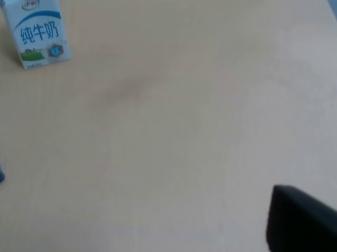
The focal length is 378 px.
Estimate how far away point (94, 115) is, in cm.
46.8
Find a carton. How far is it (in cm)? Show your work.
Position in the image: (34, 24)
Endpoints: (9, 27), (60, 14)
Span in the image = sqrt((60 - 9)^2 + (27 - 14)^2) = 53 px
True span: about 6.3 cm
Depth = focal length * true span / span in the image = 378 * 6.3 / 53 = 44.9 cm
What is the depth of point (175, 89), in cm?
49.4
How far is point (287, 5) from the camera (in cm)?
59.4
